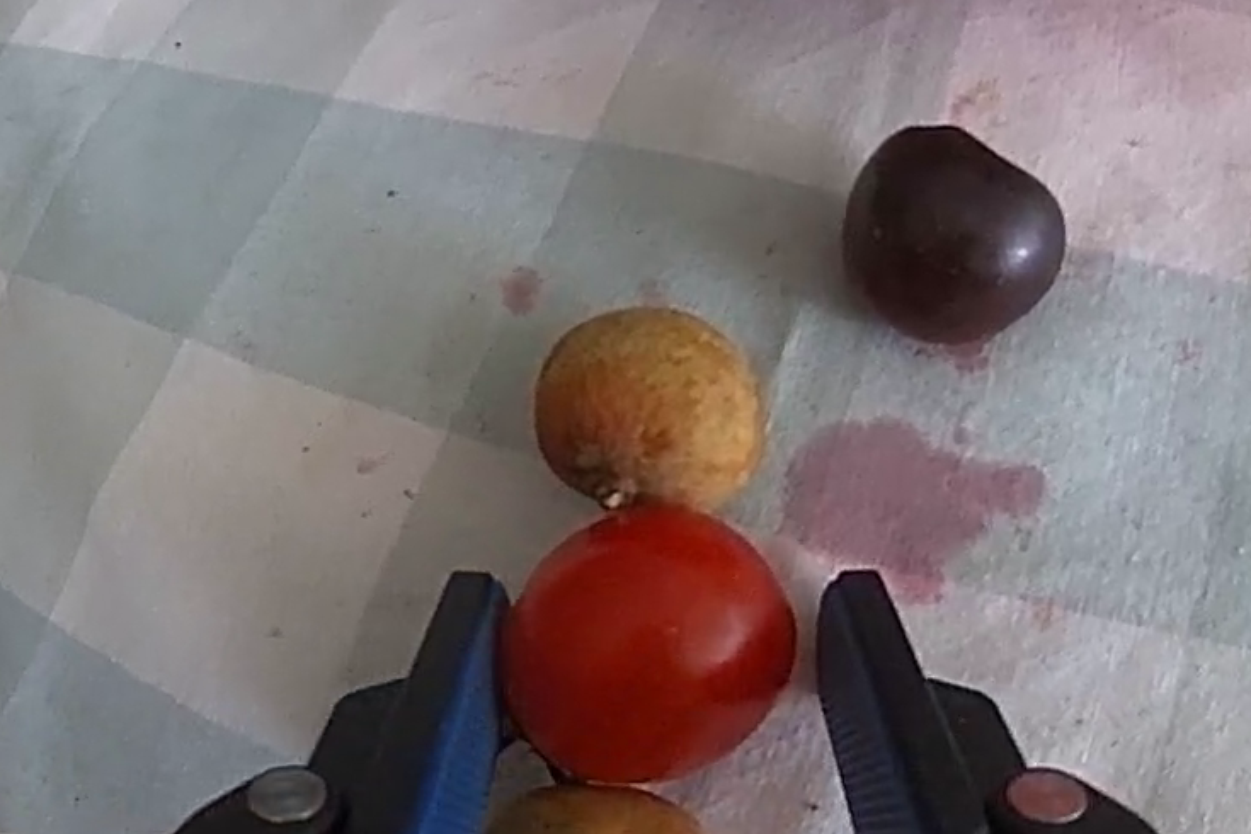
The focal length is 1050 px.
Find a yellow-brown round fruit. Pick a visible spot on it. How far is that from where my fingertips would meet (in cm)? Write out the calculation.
Where the fingertips would meet: pixel (667, 626), depth ≈ 12.9 cm
Yellow-brown round fruit: pixel (640, 395), depth ≈ 12.2 cm
Forward = object depth - fingertip depth = 12.2 - 12.9 = -0.7 cm
Right of the fingertips ≈ -0.3 cm
Down from the fingertips ≈ -3.0 cm
Straight-line distance = √(forward² + right² + down²) = √((-0.7)² + (-0.3)² + (-3.0)²) = 3.1 cm
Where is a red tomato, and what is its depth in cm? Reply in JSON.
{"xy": [651, 642], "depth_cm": 10.7}
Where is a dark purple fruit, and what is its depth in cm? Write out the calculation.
Position in the image: (953, 235)
Edge pixels: (856, 181), (1039, 300)
Size in the image = √((1039 - 856)² + (300 - 181)²) = 218 px
Actual size ≈ 2.9 cm
Distance from the camera = focal length · actual size / size in the image = 1050 · 2.9 / 218 = 14.0 cm
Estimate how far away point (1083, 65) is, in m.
0.162
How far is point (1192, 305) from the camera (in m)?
0.139
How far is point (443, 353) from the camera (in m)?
0.158
